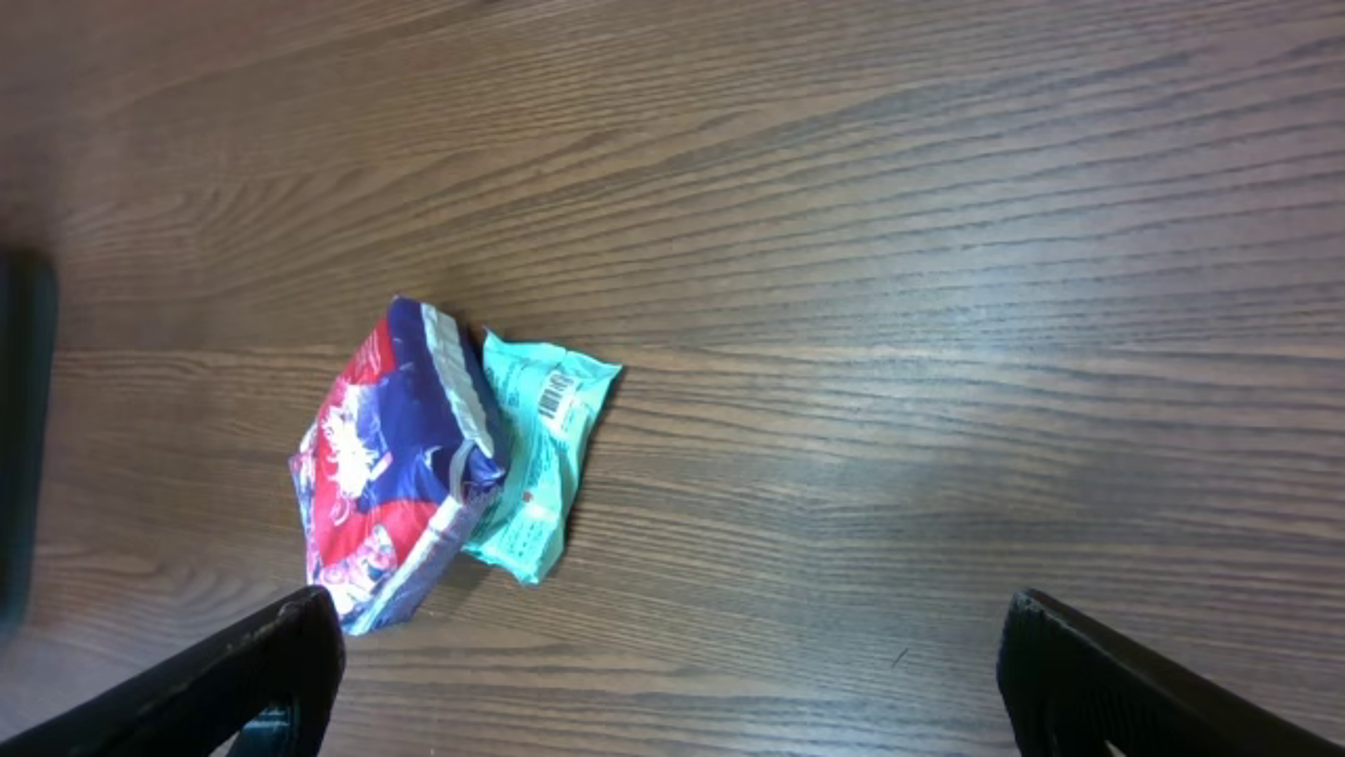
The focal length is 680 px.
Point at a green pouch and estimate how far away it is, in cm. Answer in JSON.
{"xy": [549, 381], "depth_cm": 36.0}
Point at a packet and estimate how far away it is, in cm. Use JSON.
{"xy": [400, 465], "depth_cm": 32.3}
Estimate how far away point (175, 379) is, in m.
0.518
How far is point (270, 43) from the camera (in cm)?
49.0
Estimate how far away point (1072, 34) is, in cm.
29.0
